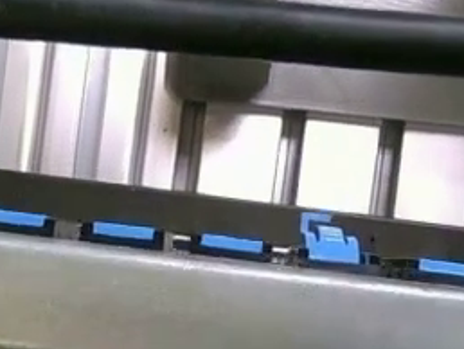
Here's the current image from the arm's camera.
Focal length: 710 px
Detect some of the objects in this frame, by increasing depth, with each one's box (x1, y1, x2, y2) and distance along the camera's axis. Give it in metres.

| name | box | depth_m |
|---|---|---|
| blue plastic clip | [90, 221, 156, 243] | 0.130 |
| blue plastic clip | [198, 234, 264, 255] | 0.130 |
| blue plastic clip | [300, 212, 361, 266] | 0.142 |

